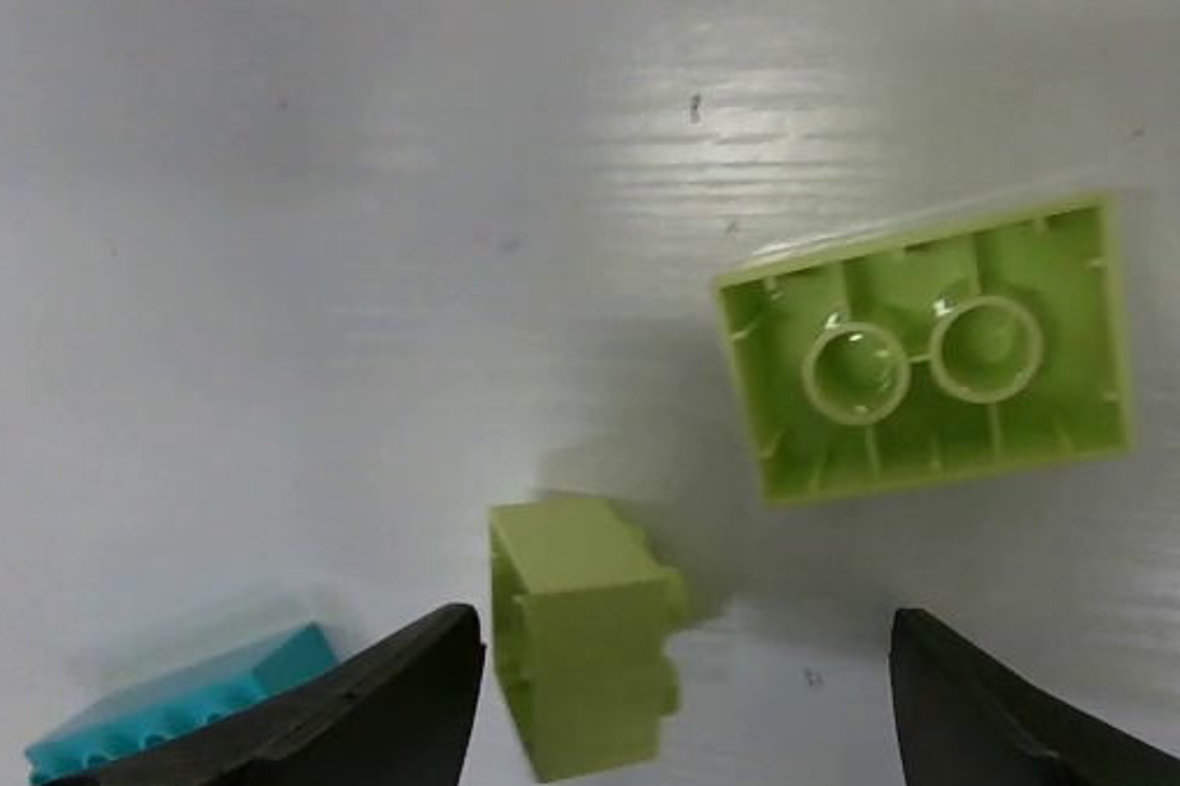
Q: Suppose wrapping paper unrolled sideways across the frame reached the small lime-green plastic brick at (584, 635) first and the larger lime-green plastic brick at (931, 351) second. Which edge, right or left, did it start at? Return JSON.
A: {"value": "left"}
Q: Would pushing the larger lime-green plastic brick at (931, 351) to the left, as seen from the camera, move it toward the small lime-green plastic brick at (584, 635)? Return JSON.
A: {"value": "yes"}
